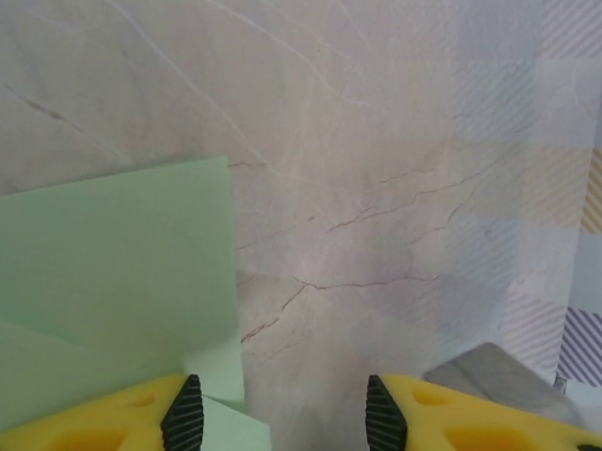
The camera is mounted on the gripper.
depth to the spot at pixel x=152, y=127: 81 millimeters
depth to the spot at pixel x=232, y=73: 93 millimeters
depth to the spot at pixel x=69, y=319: 75 millimeters
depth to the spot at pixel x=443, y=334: 214 millimeters
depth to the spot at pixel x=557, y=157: 327 millimeters
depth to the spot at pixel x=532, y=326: 359 millimeters
